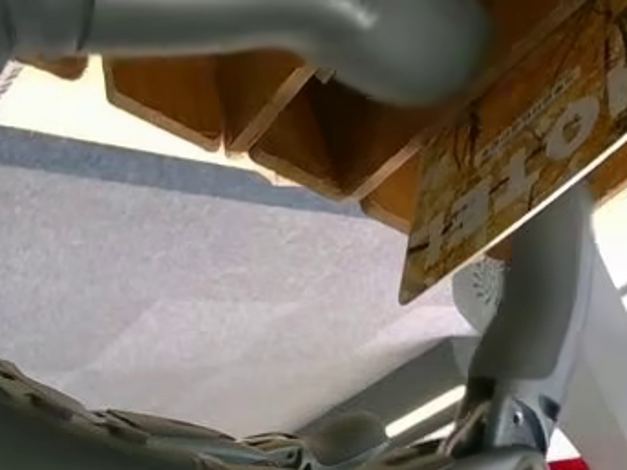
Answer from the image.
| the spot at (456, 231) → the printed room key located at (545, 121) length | 0.8 inches |
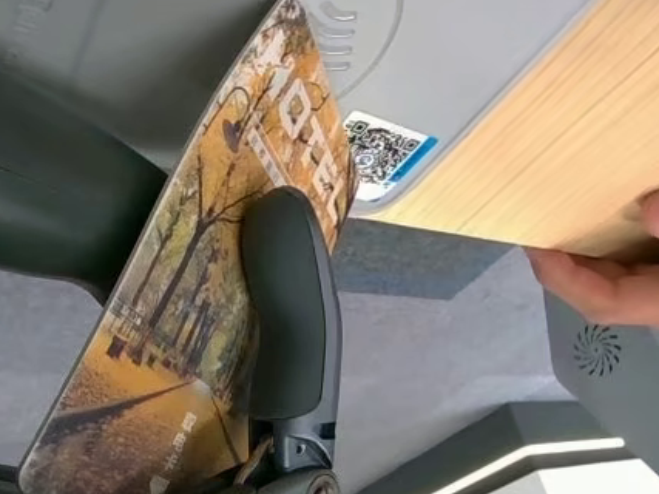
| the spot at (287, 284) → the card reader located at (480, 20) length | 2.4 inches |
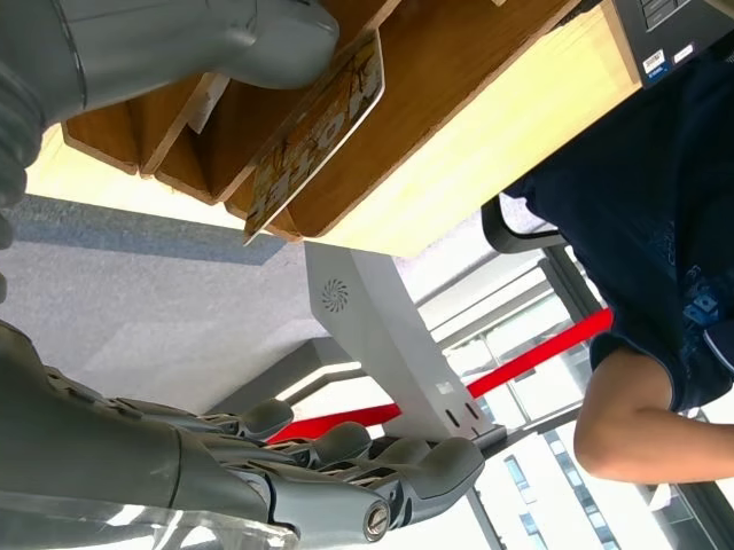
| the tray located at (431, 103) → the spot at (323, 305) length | 48.3 inches |
